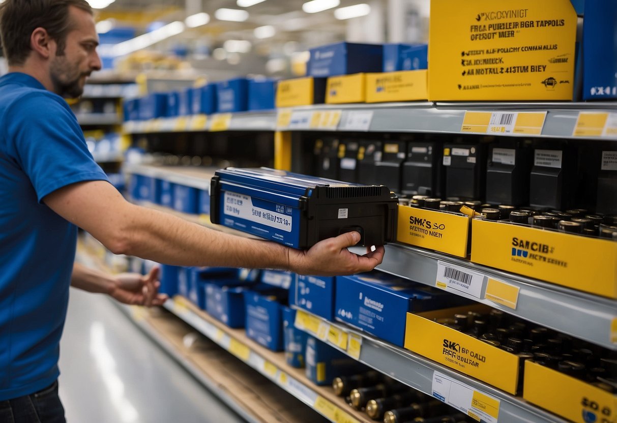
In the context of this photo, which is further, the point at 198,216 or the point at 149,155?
the point at 149,155

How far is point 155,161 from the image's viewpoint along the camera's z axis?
15.8 ft

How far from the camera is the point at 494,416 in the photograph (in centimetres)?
139

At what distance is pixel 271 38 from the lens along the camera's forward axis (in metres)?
16.5

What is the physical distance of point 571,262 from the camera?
119cm

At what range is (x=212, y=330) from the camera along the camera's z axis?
315 cm

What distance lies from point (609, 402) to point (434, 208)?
25.5 inches

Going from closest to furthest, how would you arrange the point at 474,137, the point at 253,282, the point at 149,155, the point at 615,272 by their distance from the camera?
1. the point at 615,272
2. the point at 474,137
3. the point at 253,282
4. the point at 149,155

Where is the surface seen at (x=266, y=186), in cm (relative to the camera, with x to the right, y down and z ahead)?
(-11, -7, 161)

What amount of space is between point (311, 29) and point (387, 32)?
4596 millimetres

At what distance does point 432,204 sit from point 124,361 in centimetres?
269

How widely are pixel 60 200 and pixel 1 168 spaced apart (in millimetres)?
261

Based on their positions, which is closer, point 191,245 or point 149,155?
point 191,245

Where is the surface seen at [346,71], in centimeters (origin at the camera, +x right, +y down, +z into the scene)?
(13, -49, 204)

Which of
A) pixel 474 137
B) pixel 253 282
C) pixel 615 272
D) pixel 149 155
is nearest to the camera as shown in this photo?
pixel 615 272

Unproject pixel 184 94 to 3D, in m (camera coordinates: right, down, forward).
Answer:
(-0.80, -0.76, 3.79)

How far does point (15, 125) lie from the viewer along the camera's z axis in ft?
4.39

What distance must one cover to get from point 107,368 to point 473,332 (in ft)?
8.64

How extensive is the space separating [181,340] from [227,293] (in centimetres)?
87

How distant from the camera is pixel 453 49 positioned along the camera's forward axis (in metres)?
1.53

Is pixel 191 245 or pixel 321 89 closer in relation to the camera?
pixel 191 245

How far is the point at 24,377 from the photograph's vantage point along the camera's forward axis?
1.54 m

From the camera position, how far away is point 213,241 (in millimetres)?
1368
